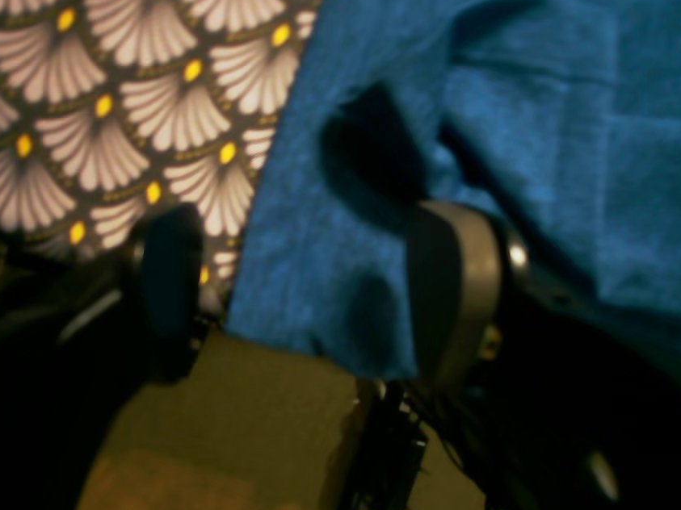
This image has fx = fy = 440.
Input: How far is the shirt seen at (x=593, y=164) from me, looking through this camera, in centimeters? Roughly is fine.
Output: It's 14cm away.
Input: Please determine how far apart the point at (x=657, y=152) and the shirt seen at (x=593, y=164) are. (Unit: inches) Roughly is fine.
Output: Looks like 1in.
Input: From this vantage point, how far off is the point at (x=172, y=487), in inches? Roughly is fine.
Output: Depth: 35in.
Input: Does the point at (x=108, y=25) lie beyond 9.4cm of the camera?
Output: yes
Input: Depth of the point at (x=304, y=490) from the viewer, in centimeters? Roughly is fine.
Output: It's about 94cm away.
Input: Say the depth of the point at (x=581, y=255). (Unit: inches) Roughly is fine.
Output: About 6in.
